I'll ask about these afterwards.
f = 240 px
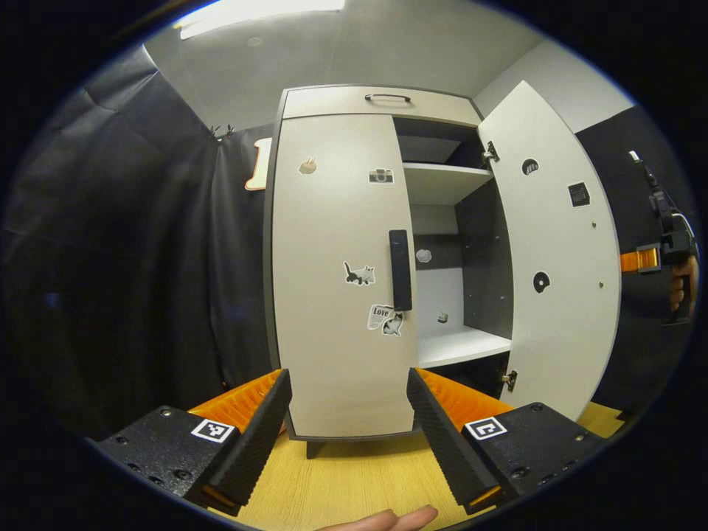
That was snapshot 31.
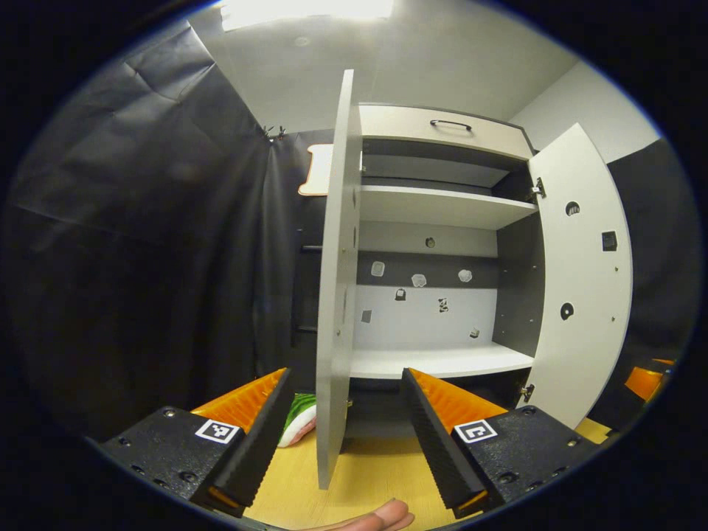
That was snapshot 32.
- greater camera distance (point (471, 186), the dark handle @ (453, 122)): Point (471, 186).
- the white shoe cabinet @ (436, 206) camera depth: 54.5 cm.
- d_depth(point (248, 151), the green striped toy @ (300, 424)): 27.2 cm.
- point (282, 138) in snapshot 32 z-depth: 98.9 cm.
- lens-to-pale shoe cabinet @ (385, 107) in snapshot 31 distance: 43.1 cm.
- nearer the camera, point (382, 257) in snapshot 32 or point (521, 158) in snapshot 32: Point (521, 158) in snapshot 32.
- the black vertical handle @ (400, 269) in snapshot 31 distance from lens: 36.2 cm.
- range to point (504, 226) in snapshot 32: 63.8 cm.
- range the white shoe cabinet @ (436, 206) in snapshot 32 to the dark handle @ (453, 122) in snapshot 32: 26.8 cm.
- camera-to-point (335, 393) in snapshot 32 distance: 23.9 cm.
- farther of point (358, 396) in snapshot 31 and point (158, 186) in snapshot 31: Point (158, 186) in snapshot 31.
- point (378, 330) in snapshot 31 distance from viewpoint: 38.6 cm.
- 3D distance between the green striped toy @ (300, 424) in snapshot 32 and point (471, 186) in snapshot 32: 100.7 cm.
